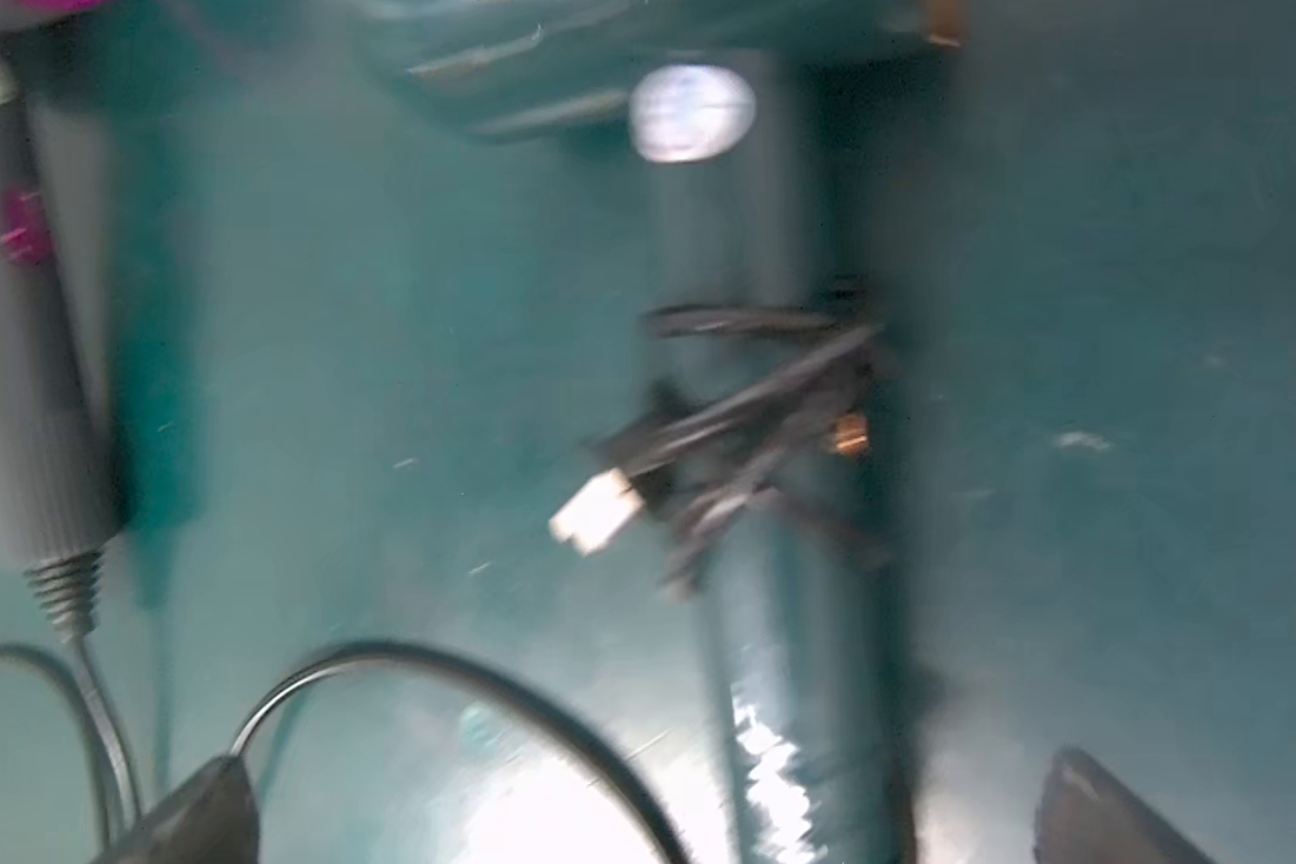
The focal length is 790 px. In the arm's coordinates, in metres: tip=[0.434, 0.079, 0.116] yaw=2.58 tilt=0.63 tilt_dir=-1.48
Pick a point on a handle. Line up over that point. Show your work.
Handle: at (802, 763)
Where the gripper would land: (772, 641)
Offset right in the picture ≈ 0.005 m
Offset up in the picture ≈ -0.022 m
Picture right, in the arm's axes = (cos(yaw), sin(yaw)) = (cos(2.58), sin(2.58)) = (-0.846, 0.533)
Picture up, in the arm's axes = (-sin(yaw), cos(yaw)) = (-0.533, -0.846)
Move = offset right × picture right + offset up × picture up = 0.005 × (-0.846, 0.533) + (-0.022) × (-0.533, -0.846) = (0.007, 0.021) m
Target = tip + move = (0.434, 0.079) + (0.007, 0.021) = (0.441, 0.100) m
Length of the move = √(0.007² + 0.021²) = 0.022 m
Already lined up (within 0.02 m)? 0.022 ≥ 0.02, so no
